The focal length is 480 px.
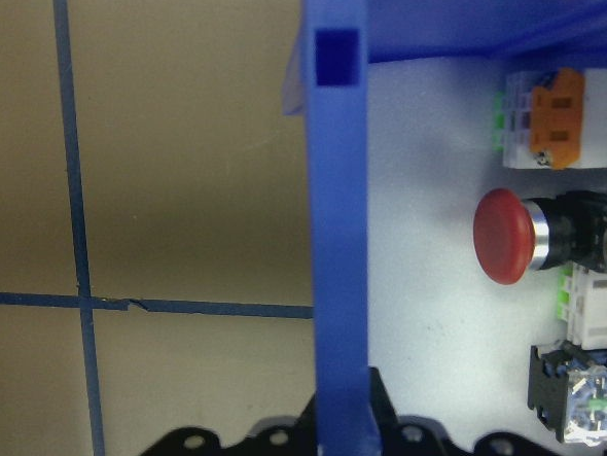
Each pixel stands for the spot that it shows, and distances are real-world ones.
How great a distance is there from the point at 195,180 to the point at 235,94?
6.9 centimetres

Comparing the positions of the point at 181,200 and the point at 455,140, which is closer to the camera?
the point at 455,140

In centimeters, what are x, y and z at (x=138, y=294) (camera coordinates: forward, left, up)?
(37.4, 12.9, -5.2)

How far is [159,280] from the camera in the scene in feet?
1.215

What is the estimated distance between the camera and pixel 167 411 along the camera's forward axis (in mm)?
393

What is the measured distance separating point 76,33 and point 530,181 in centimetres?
31.8

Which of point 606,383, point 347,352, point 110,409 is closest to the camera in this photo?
point 347,352

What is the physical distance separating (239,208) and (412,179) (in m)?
0.139

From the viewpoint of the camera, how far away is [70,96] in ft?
1.144

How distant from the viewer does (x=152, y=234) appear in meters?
0.364

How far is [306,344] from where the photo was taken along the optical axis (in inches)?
14.54

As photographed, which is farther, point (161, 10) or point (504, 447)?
point (161, 10)

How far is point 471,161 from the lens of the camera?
0.265m

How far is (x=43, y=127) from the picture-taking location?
0.355 meters

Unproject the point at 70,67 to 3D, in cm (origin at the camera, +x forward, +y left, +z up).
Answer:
(34.5, 16.7, 11.5)

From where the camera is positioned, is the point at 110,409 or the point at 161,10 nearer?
the point at 161,10

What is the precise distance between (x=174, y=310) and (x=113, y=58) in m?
0.191

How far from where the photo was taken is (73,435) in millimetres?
407

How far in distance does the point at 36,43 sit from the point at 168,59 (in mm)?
97

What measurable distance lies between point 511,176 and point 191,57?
0.226 meters

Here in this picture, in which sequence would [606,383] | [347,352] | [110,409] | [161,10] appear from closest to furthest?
1. [347,352]
2. [606,383]
3. [161,10]
4. [110,409]

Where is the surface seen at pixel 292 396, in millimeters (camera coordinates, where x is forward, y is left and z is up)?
(380, 9, -134)

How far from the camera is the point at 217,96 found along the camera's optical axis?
338mm
